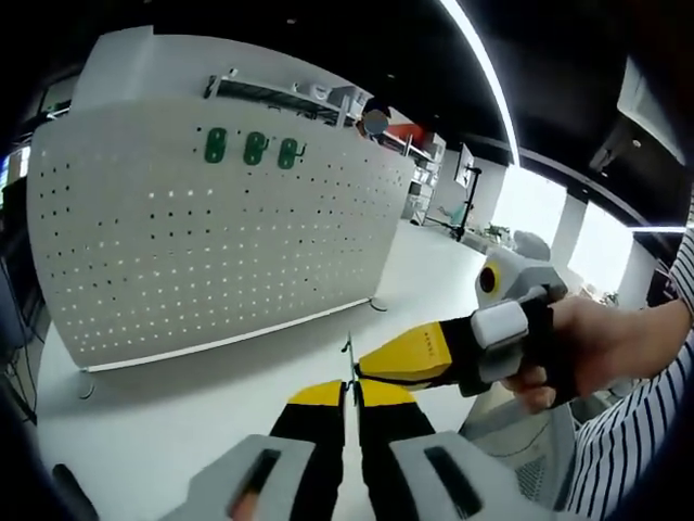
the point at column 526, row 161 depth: 3.7 m
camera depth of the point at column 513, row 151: 3.2 m
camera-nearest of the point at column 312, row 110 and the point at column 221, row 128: The point at column 221, row 128
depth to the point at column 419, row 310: 0.6 m
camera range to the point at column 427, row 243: 1.4 m
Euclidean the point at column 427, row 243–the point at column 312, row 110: 2.4 m
